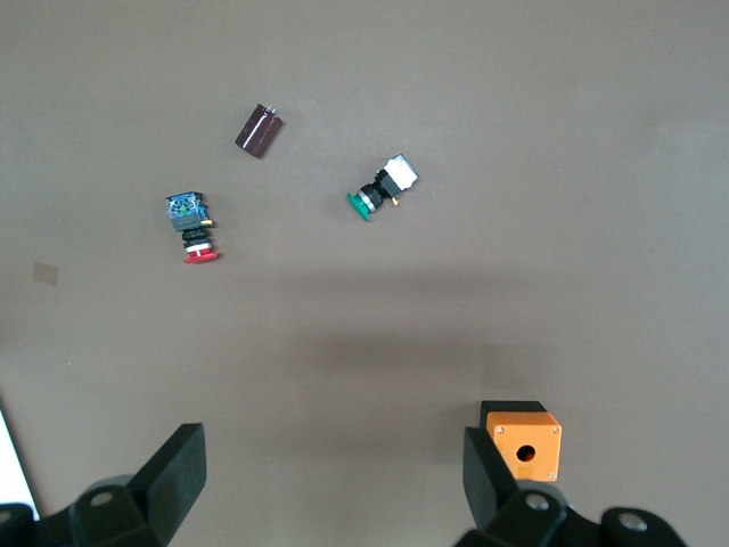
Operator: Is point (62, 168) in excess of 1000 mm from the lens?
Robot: No
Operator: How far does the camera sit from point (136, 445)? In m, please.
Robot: 0.573 m
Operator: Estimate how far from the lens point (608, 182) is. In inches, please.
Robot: 20.1 in
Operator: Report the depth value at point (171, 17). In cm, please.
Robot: 48.3 cm
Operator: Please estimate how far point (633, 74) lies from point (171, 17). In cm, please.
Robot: 51.9 cm
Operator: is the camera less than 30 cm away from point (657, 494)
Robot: No
